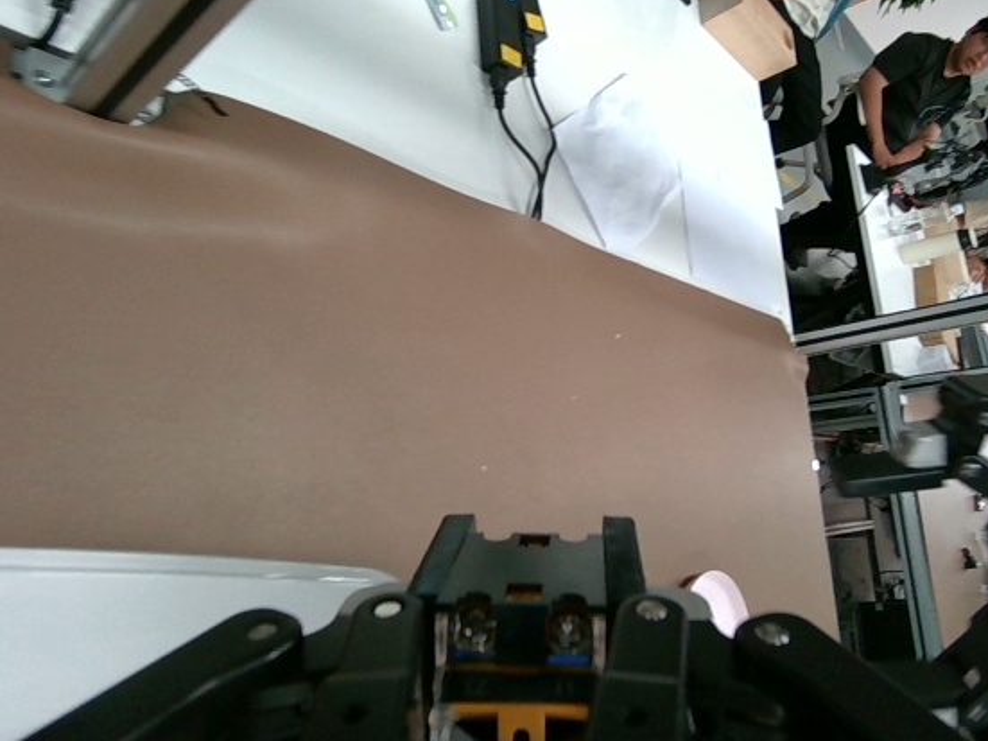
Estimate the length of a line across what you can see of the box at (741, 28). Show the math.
Actual span: about 12.2 cm
Edges: (720, 44), (772, 7)
Span in the image = sqrt((772 - 720)^2 + (44 - 7)^2) = 64 px
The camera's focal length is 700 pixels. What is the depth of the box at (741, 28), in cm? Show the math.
Depth = focal length * actual span / span in the image = 700 * 12.2 / 64 = 133.4 cm
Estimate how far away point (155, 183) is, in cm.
48.5
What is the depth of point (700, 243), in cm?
113.8
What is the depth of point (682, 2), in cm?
131.8
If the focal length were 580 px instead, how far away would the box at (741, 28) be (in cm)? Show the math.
Depth = focal length * actual span / span in the image = 580 * 12.2 / 64 = 110.6 cm
